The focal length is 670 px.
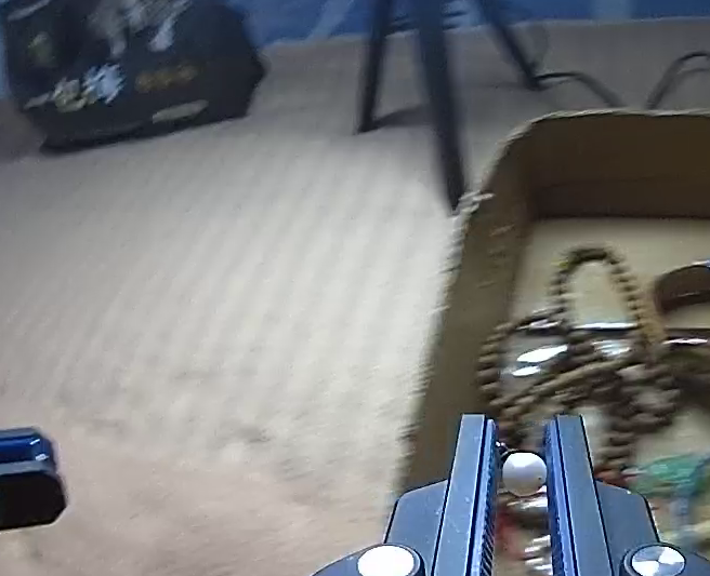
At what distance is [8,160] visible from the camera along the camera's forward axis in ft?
2.078

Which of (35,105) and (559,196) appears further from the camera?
(35,105)

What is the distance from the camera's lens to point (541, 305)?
0.305 metres

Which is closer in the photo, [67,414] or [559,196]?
[559,196]

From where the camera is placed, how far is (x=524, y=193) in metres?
0.329

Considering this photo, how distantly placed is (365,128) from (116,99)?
0.234m

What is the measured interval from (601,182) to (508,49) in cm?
15.4

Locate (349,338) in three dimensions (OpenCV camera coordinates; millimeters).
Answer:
(-3, 26, 338)

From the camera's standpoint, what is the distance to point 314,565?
26.1 cm

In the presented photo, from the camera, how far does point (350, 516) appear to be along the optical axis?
0.271 meters

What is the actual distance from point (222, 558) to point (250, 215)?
229 mm

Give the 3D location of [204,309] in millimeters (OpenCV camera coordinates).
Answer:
(-90, 13, 387)

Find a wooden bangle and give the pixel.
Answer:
(707,290)

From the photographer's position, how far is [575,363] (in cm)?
26.9

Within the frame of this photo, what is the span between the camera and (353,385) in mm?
317

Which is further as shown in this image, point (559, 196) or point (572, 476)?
point (559, 196)

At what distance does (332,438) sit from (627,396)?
132 millimetres

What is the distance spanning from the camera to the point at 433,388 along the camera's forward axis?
0.231 meters
